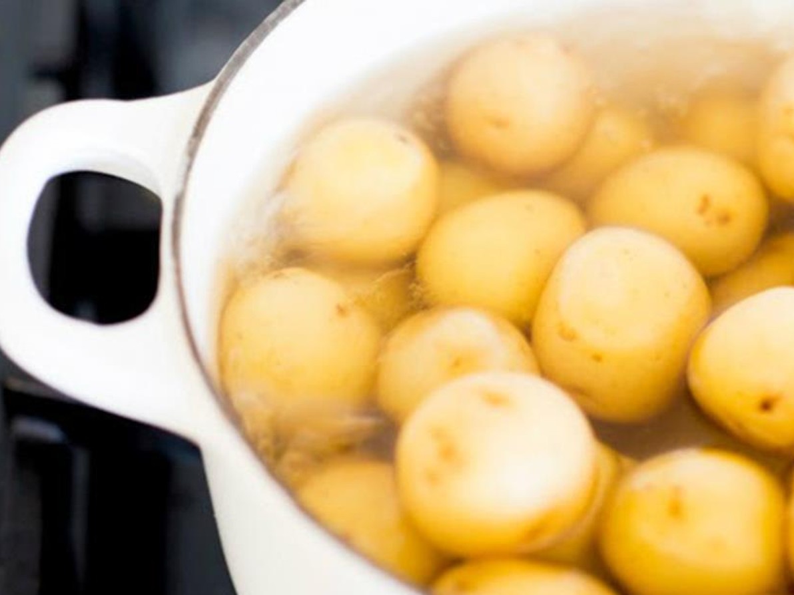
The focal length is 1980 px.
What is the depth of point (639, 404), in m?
0.46
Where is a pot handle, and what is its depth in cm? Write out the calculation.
Position in the image: (50, 336)
Edges: (68, 105), (112, 412)
Size in pixels = sqrt((112 - 68)**2 + (412 - 105)**2) = 310 px
Physical size ~ 6.7 cm
Depth = focal length * physical size / size in pixels = 1980 * 6.7 / 310 = 42.8 cm
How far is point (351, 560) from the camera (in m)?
0.38
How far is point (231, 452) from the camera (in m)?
0.40
